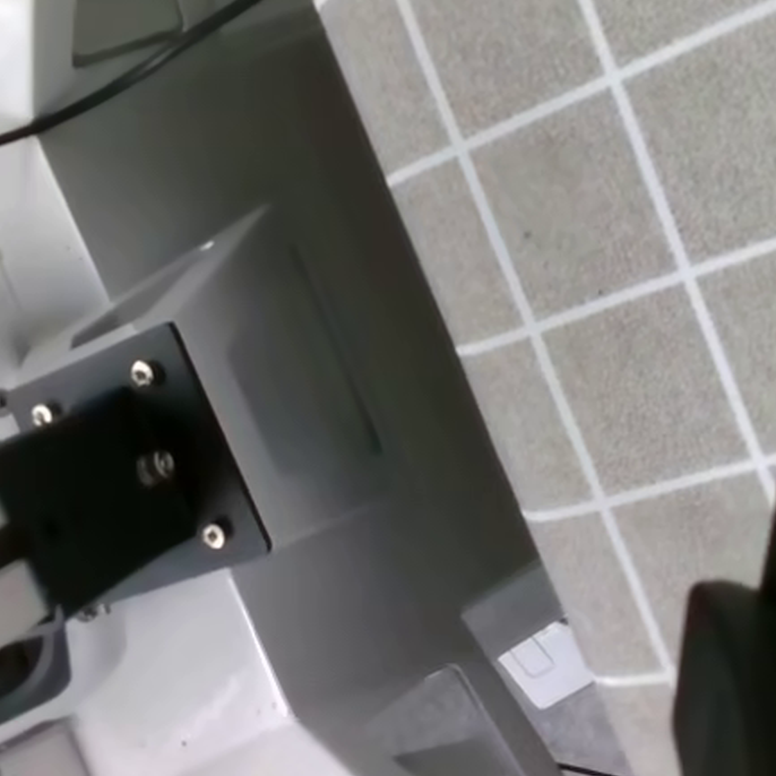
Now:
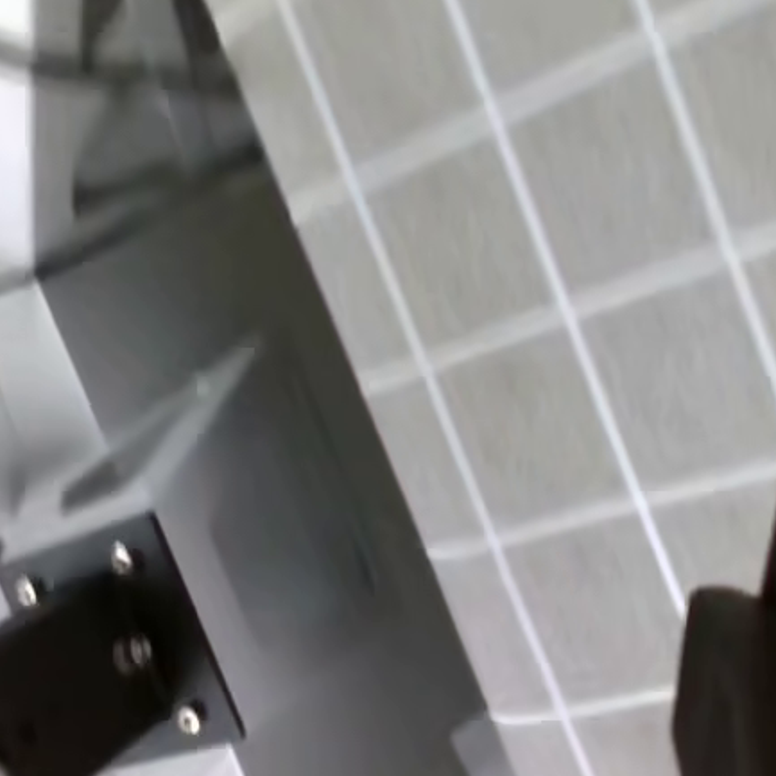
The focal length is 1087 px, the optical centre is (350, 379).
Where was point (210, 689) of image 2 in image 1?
[235, 505]
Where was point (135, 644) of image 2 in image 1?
[158, 457]
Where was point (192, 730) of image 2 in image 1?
[217, 545]
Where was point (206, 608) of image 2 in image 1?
[230, 424]
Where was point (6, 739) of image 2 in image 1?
[30, 534]
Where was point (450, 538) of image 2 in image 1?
[484, 331]
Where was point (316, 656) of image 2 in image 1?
[333, 503]
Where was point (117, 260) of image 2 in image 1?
[117, 117]
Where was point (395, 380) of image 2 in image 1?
[426, 165]
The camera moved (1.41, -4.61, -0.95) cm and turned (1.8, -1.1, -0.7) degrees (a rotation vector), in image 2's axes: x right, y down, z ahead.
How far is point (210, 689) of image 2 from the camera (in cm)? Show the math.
Match in image 1: (235, 505)
Lens distortion: small
With the camera's turn undone = (235, 505) rotated by (-1.8, 1.1, 0.7) degrees = (254, 538)
Parallax in y = 538 - 689 = -151 px
Pixels from centre = 538 - 379 = 159 px
Depth = (focal length · move down - pixels from centre · move ahead) / parallax = (1087 · (-4.61) - 159 · (-0.95)) / (-151) = (-5011.07 - (-151.05)) / (-151) = -4860.02 / (-151) = 32.2 cm
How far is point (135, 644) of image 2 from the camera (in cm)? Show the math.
Match in image 1: (158, 457)
Lens distortion: small
With the camera's turn undone = (158, 457) rotated by (-1.8, 1.1, 0.7) degrees = (178, 489)
Parallax in y = 489 - 644 = -155 px
Pixels from centre = 489 - 379 = 110 px
Depth = (focal length · move down - pixels from centre · move ahead) / parallax = (1087 · (-4.61) - 110 · (-0.95)) / (-155) = (-5011.07 - (-104.5)) / (-155) = -4906.57 / (-155) = 31.7 cm
